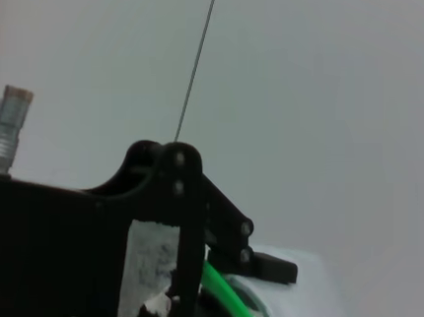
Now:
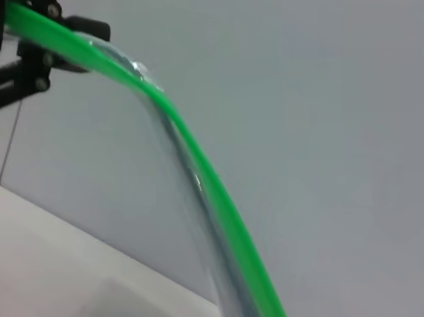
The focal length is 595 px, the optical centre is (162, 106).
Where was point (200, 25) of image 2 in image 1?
[352, 140]
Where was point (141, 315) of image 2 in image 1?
out of view
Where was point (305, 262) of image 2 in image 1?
out of view
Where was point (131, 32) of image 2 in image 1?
[274, 145]
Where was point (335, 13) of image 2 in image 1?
out of view
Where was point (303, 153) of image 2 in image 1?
out of view
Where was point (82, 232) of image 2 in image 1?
out of view
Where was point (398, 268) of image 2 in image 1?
out of view
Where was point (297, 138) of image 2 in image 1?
out of view
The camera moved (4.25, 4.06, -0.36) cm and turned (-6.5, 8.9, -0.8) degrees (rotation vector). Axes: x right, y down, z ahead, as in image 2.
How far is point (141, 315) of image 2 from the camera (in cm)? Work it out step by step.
Same point in image 1: out of view, so can't triangulate
Depth by eye ≈ 44.3 cm
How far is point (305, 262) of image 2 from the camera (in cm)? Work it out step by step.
Same point in image 1: out of view, so can't triangulate
Depth by eye ≈ 43.7 cm
